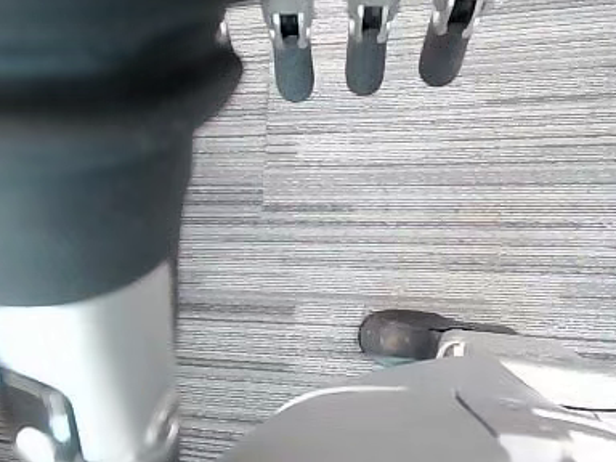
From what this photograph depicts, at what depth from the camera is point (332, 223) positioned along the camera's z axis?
2.110 feet

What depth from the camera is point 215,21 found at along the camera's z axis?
0.059 metres

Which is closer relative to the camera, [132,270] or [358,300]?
[132,270]

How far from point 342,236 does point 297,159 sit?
122 mm

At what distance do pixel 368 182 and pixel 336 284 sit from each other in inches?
5.39

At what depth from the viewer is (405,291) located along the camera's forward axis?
0.612 meters

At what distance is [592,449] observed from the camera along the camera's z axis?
108mm

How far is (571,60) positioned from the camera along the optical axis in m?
0.645

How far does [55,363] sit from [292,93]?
0.491ft

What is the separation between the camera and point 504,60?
660 mm

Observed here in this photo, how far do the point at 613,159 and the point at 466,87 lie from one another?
187 mm

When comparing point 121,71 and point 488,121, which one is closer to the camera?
point 121,71

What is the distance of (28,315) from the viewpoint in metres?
0.064

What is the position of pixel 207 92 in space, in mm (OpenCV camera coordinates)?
(-12, -17, 62)

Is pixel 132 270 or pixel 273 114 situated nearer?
pixel 132 270

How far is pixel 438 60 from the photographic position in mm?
176

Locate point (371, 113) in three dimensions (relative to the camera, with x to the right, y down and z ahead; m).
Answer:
(0.082, -0.155, 0.672)

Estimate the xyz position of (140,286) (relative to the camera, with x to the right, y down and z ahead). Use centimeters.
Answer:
(-2.3, 0.8, 6.8)

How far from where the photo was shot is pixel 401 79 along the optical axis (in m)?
0.677

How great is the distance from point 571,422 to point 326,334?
0.501 m

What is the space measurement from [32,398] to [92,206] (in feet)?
0.111
